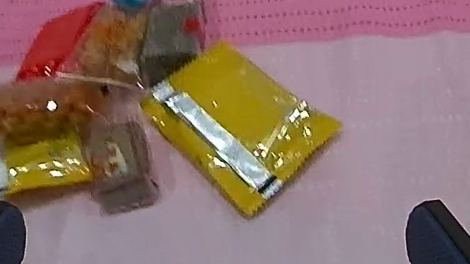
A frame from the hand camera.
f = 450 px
Q: How wide is the yellow packet @ [239, 124] where the fingers would close on it (cm)? Number only.
A: 6.6
Q: Report the depth value at the yellow packet @ [239, 124]. I need it in cm. Number only.
A: 24.3
